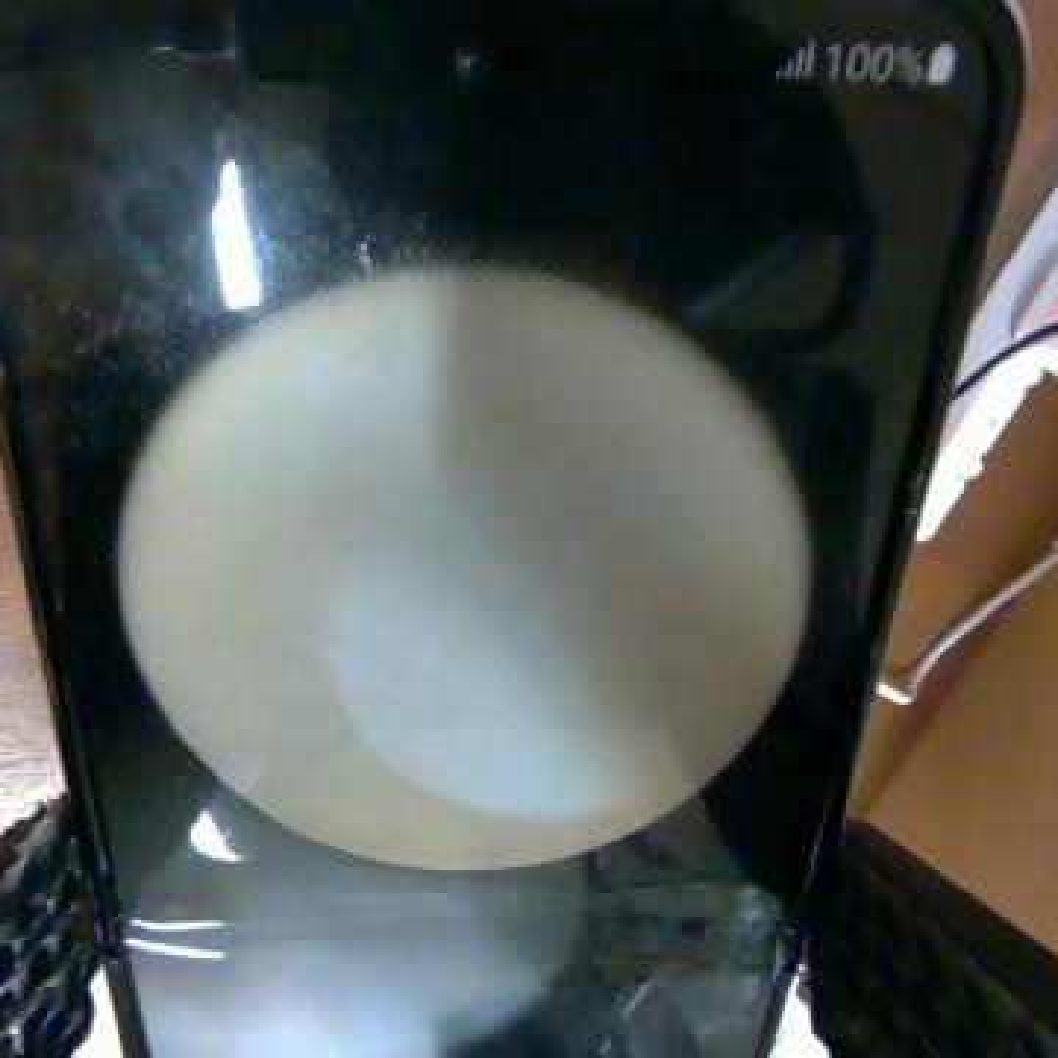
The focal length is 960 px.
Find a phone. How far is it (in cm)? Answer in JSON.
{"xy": [721, 160], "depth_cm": 7.0}
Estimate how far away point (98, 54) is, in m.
0.07
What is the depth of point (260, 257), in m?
0.07
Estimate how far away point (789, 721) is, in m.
0.09
